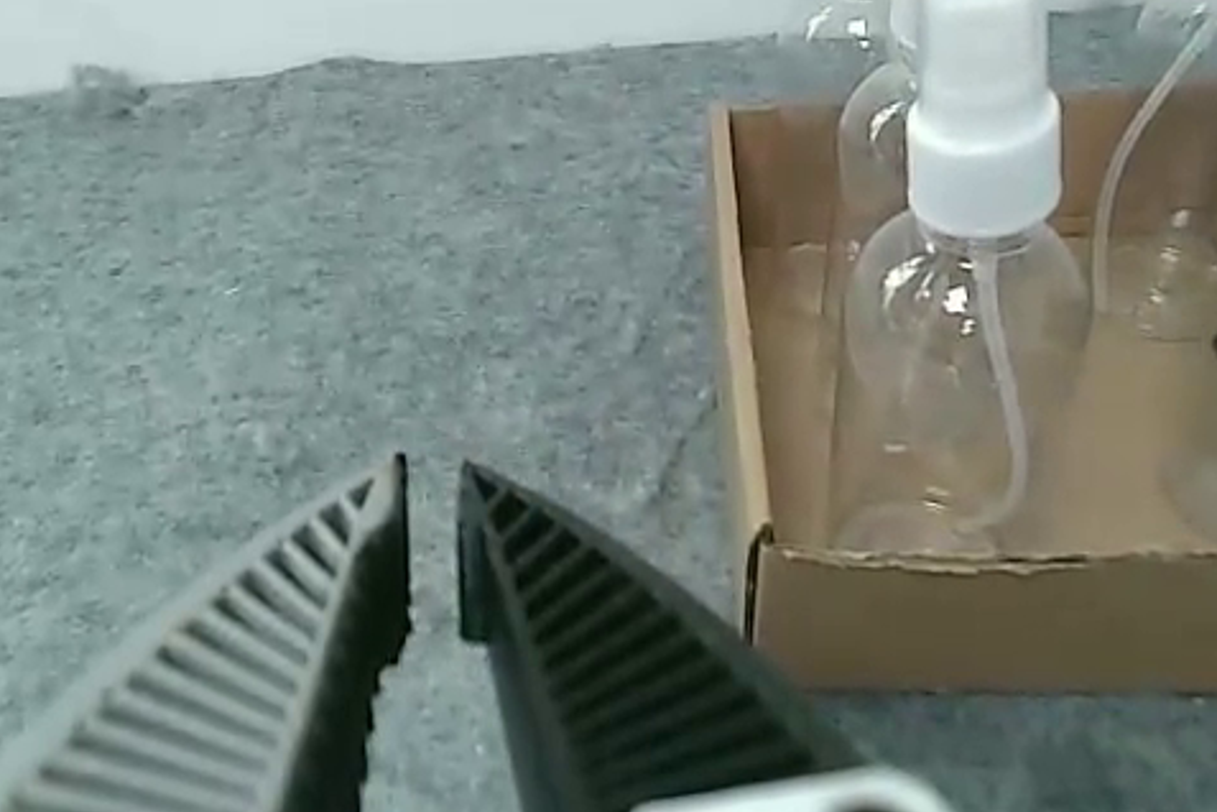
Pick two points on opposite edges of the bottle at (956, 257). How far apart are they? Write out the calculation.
Actual size ≈ 3.9 cm
Opposite edges: (864, 251), (1078, 267)
Apparent size = √((1078 - 864)² + (267 - 251)²) = 215 px
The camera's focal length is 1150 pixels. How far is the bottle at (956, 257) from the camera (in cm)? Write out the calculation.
Distance = focal length · actual size / apparent size = 1150 · 3.9 / 215 = 20.9 cm
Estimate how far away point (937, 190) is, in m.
0.18
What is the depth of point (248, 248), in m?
0.39
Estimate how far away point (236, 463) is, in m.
0.31
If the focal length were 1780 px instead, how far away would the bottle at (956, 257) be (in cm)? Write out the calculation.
Distance = focal length · actual size / apparent size = 1780 · 3.9 / 215 = 32.3 cm
